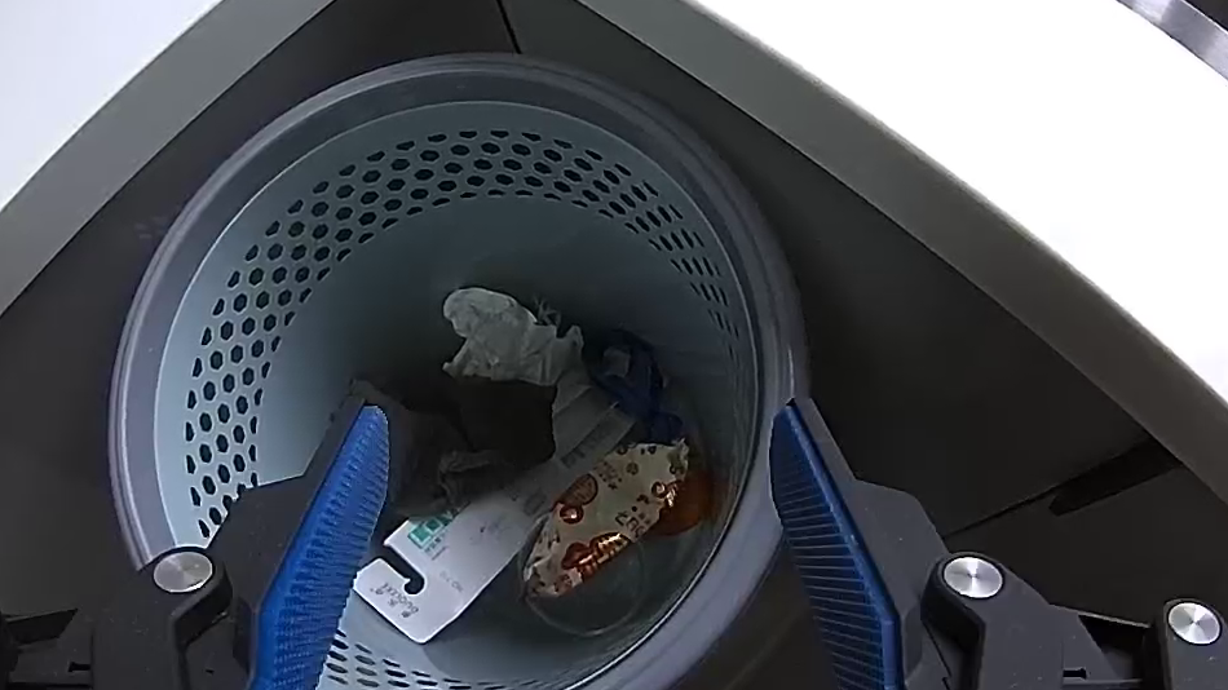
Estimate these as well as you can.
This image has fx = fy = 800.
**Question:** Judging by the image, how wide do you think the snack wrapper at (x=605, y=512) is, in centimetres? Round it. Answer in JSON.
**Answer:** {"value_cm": 4}

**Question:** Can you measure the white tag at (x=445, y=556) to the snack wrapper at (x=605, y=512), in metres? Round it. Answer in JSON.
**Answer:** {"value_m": 0.08}

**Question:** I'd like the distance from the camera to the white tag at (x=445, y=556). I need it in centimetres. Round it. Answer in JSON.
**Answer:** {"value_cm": 37}

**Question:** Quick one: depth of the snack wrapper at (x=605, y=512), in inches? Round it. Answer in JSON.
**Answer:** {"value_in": 15}

